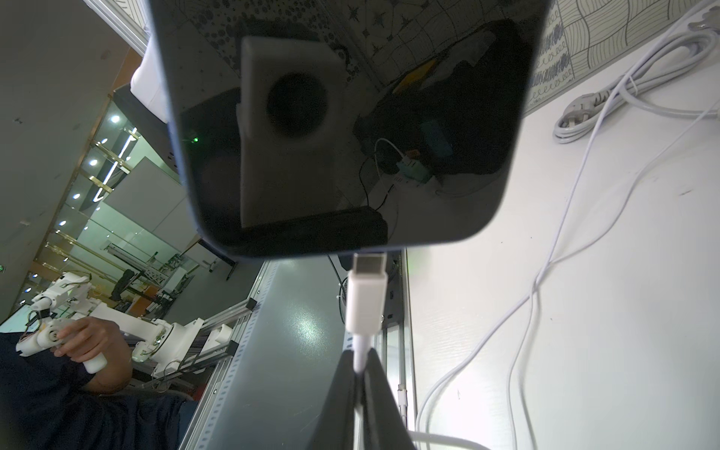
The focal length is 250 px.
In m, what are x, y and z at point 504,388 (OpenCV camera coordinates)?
(0.148, 0.157, 0.251)

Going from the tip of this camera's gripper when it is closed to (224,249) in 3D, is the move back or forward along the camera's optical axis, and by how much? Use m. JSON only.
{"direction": "back", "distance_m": 0.044}

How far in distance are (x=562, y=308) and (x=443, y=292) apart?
0.138m

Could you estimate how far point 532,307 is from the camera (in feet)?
0.901

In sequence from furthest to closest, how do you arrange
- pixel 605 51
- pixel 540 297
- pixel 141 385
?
pixel 141 385
pixel 605 51
pixel 540 297

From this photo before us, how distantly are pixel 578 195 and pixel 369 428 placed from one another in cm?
38.8

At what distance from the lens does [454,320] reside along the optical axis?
0.329 meters

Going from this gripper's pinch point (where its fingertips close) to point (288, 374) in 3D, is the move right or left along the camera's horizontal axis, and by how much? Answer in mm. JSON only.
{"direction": "left", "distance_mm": 129}

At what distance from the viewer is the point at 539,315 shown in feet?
0.883

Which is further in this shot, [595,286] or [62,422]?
[62,422]

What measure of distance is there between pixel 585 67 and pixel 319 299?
0.707m

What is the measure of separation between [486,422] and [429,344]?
0.097 metres

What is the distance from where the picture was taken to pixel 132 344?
78.3cm

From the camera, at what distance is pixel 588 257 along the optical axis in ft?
0.894

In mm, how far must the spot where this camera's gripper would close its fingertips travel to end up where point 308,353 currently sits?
426

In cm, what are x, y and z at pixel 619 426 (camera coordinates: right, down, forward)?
(20.0, 14.7, 19.1)

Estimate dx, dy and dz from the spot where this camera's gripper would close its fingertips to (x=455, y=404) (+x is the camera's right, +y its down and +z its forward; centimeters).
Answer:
(10.6, 13.5, 17.6)

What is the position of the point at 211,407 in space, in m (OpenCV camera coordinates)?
(-0.327, 0.396, 0.567)

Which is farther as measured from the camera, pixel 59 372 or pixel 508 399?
pixel 59 372

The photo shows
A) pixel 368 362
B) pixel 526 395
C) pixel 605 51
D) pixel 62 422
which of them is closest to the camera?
pixel 368 362

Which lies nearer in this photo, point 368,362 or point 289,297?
point 368,362

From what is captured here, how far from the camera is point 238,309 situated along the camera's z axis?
0.750m

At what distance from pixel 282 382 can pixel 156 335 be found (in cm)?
59.9

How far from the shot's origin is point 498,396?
250mm

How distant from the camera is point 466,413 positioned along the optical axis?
0.260m

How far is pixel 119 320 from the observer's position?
0.755m

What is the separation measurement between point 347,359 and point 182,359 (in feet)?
3.075
